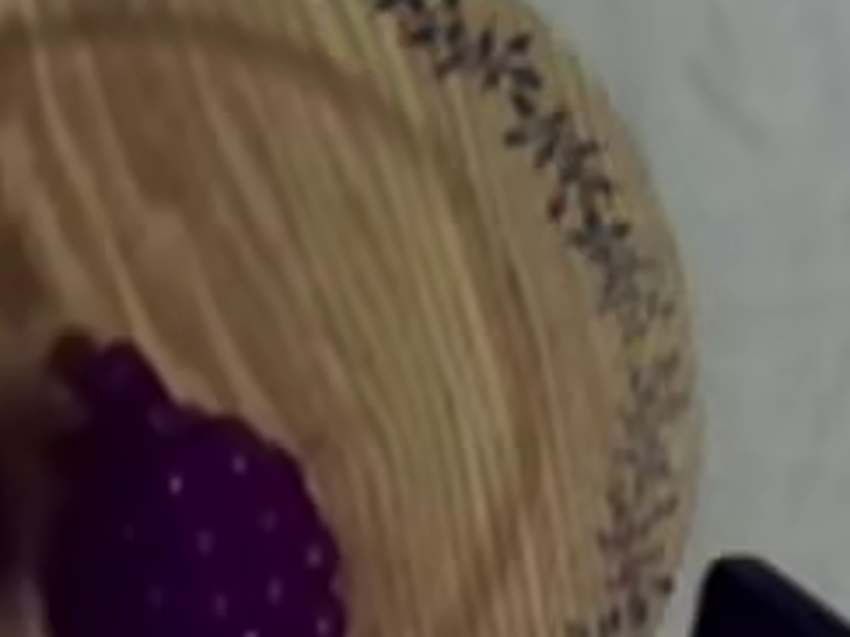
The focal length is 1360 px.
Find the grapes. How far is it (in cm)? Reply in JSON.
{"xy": [201, 624], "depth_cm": 36.1}
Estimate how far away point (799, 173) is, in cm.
44.5
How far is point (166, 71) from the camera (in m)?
0.419
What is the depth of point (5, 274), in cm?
40.1
